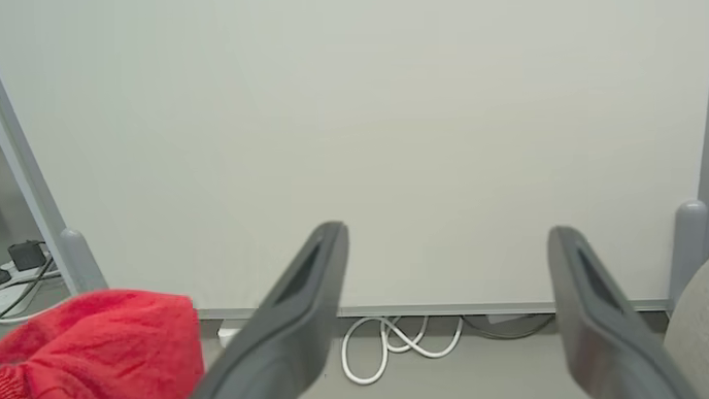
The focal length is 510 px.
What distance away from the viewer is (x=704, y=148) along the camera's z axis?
562 millimetres

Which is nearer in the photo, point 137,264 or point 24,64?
point 24,64

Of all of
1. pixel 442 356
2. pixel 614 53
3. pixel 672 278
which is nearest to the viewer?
pixel 614 53

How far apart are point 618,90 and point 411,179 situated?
290 millimetres

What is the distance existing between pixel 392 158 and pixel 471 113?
125 mm

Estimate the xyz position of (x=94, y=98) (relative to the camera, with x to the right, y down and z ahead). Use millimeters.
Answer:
(-356, -140, 780)

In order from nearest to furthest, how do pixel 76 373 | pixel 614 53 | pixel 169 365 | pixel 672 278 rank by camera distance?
pixel 76 373 < pixel 169 365 < pixel 614 53 < pixel 672 278

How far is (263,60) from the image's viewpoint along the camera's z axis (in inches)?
26.82

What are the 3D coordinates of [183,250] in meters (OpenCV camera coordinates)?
(-0.266, 0.081, 0.863)

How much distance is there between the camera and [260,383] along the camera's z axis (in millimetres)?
73

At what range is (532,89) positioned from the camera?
59.5 cm

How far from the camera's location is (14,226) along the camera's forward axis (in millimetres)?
1762

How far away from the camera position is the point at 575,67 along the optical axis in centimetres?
56.9

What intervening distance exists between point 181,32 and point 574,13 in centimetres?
48.7

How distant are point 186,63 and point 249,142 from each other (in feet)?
0.416

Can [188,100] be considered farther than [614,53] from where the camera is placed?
Yes

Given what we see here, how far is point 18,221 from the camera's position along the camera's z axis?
71.21 inches

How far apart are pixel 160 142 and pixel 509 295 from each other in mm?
552

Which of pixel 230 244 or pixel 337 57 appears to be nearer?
pixel 337 57

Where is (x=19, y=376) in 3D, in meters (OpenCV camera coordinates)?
(-0.141, 0.076, 0.237)

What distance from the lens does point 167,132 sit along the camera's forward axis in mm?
772

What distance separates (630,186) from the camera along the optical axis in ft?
2.000

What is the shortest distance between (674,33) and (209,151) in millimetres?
622
